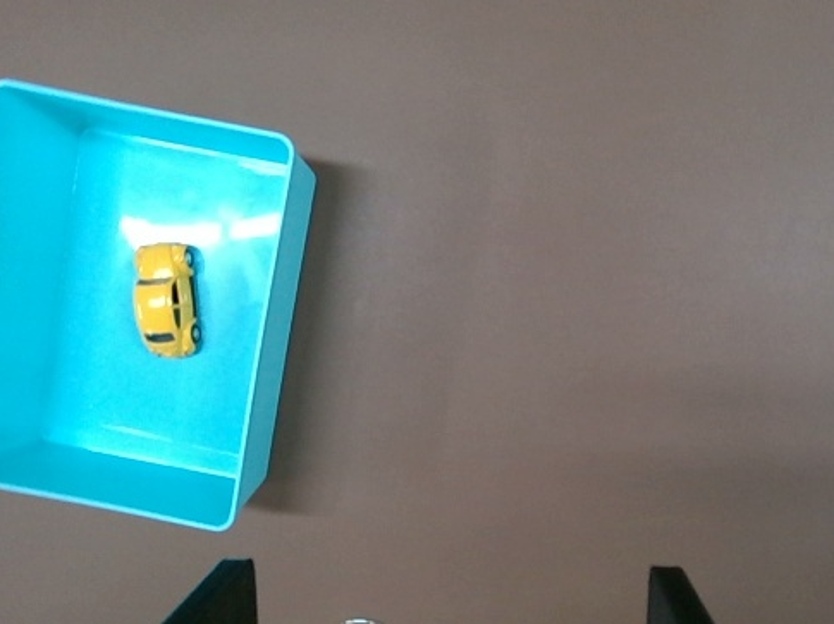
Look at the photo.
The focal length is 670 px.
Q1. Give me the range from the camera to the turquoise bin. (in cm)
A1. 63.0

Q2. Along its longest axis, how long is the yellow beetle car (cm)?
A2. 10.0

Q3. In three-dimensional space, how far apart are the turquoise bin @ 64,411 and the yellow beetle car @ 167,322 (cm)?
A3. 15.3

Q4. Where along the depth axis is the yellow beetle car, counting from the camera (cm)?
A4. 58.8

